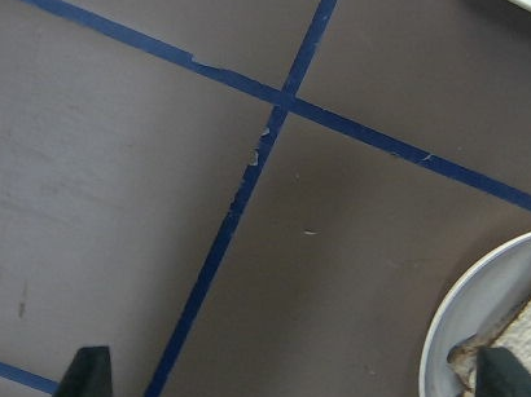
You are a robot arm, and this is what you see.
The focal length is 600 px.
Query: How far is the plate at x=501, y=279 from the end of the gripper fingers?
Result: That's about 288 mm.
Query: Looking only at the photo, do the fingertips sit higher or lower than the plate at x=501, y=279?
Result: In the photo, the fingertips appear lower than the plate at x=501, y=279.
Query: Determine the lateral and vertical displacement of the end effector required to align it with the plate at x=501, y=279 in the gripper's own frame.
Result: You'd move 158 mm right and 57 mm down.
